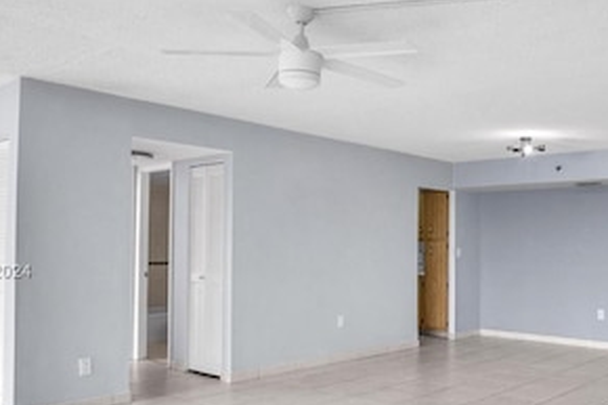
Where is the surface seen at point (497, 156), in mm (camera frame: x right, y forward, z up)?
(2378, 7845, 569)

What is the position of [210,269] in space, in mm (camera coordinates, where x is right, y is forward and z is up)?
(-846, 6542, -660)

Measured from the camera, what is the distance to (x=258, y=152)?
6472mm

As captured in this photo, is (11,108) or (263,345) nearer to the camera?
(11,108)

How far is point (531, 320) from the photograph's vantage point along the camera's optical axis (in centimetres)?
838

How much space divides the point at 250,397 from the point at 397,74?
2885mm

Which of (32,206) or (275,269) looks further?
(275,269)

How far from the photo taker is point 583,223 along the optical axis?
26.0 feet

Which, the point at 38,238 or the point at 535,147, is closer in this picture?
the point at 38,238

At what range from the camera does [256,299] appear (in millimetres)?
6353

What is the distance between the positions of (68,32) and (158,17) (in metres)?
0.64

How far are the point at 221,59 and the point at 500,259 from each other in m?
5.70

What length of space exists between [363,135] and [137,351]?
136 inches

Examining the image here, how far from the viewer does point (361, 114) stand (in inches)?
227

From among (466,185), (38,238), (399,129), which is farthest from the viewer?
(466,185)

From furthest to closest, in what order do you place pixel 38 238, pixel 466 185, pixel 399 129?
pixel 466 185, pixel 399 129, pixel 38 238

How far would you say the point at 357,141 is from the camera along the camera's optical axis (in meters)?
7.21

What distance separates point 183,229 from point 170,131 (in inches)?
55.4

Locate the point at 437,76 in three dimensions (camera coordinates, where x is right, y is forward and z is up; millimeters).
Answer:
(893, 4362, 825)

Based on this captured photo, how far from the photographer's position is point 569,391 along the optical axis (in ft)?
17.4

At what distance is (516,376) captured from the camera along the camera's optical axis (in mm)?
6004

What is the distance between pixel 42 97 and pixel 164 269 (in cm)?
702

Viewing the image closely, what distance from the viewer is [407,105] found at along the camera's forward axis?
5322 millimetres
